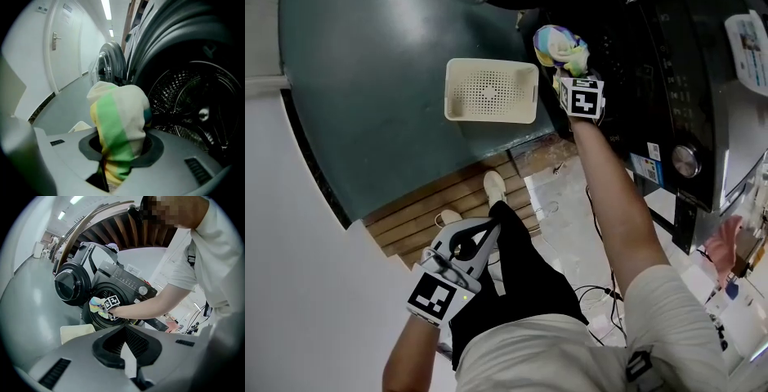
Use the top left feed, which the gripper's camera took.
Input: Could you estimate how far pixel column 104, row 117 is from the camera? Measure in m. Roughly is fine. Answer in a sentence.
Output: From the lens, pixel column 104, row 117 is about 0.06 metres away.
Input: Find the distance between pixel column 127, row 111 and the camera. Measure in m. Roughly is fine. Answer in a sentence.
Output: From the lens, pixel column 127, row 111 is about 0.06 metres away.
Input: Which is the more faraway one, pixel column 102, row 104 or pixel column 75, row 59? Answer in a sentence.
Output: Seen from the camera, of pixel column 102, row 104 and pixel column 75, row 59 the further one is pixel column 75, row 59.
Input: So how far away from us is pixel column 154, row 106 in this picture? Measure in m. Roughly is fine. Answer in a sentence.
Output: Relative to the camera, pixel column 154, row 106 sits at a depth of 0.38 metres.
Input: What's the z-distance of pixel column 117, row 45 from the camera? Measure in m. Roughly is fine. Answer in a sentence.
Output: The depth of pixel column 117, row 45 is 0.23 metres.
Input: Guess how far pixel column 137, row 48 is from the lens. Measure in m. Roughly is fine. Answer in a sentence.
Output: Pixel column 137, row 48 has a depth from the camera of 0.15 metres.
